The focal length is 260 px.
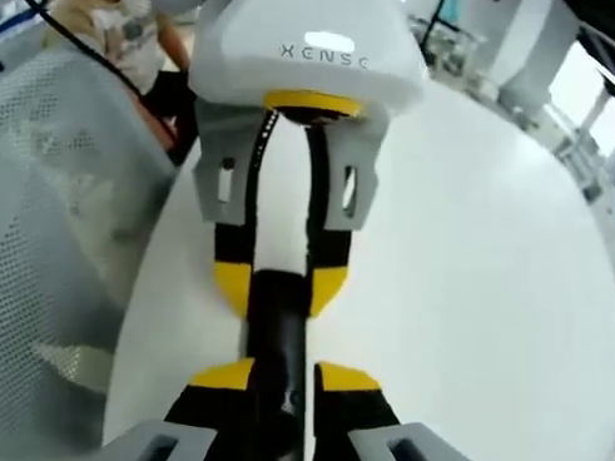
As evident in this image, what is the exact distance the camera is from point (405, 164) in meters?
0.306

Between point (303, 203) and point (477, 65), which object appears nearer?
point (303, 203)

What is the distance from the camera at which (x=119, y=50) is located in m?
0.476

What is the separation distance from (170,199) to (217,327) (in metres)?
0.118

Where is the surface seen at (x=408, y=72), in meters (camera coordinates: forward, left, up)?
(0.049, -0.024, 0.036)

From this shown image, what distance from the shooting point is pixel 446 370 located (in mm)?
183

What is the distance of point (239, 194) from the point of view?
127 mm

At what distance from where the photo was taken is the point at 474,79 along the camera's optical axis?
1.662 m

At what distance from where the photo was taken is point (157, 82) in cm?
73.5

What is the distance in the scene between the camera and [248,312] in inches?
6.55

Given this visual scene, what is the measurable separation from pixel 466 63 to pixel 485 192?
2071 millimetres

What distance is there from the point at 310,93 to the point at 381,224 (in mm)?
206

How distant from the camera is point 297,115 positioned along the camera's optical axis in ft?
0.214

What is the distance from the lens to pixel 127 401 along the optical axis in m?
0.118

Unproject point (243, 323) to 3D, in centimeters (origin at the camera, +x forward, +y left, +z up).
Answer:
(17.1, 4.3, -6.5)

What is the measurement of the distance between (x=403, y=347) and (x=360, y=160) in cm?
14.9

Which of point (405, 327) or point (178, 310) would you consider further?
point (405, 327)

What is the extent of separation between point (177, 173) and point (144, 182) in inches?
1.93

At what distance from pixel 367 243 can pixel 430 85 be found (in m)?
0.511

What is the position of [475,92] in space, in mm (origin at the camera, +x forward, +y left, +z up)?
(1703, -1465, 1162)

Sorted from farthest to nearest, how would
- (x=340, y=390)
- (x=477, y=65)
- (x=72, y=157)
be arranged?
(x=477, y=65)
(x=72, y=157)
(x=340, y=390)

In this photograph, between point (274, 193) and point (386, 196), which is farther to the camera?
point (386, 196)

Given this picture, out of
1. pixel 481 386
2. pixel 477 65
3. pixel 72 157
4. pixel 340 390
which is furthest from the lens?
pixel 477 65
